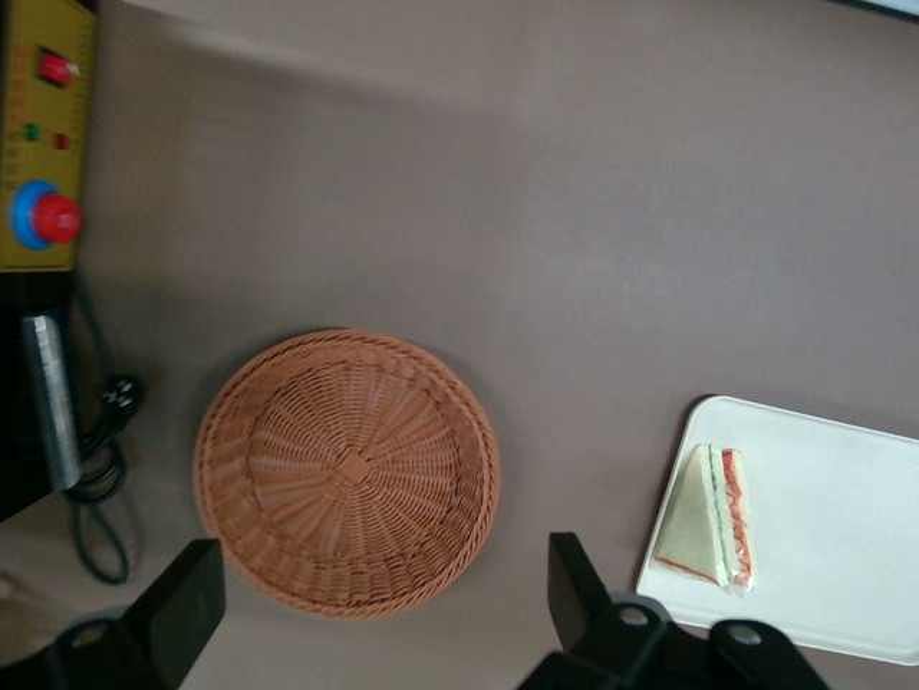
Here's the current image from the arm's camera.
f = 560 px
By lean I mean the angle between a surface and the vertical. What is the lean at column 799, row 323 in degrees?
roughly 90°
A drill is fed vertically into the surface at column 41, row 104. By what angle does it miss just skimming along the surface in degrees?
roughly 1°
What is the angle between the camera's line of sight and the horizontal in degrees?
roughly 81°
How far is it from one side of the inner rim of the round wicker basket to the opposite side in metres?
roughly 0.27 m
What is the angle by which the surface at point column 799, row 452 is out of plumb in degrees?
roughly 90°
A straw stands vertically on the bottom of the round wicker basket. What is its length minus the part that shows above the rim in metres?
roughly 0.04 m
